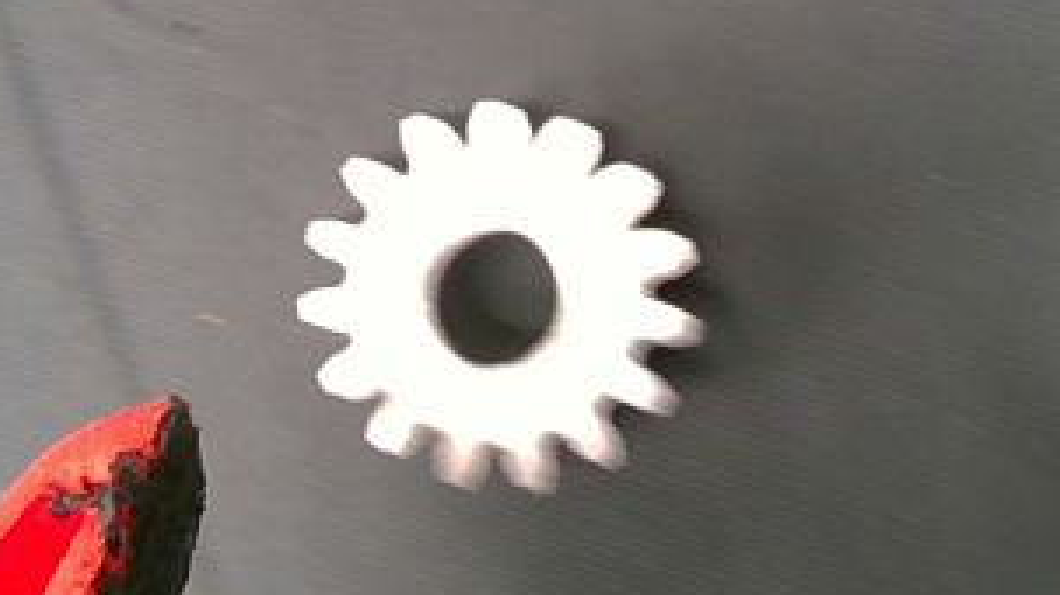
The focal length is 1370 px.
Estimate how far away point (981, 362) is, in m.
0.16
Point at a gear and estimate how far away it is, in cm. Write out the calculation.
Pixel: (516, 176)
Edge pixels: (435, 435), (583, 122)
Size in the image = sqrt((583 - 435)^2 + (435 - 122)^2) = 346 px
Physical size ≈ 3.7 cm
Depth = focal length * physical size / size in the image = 1370 * 3.7 / 346 = 14.7 cm
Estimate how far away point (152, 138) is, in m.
0.17
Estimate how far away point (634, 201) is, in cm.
14.0
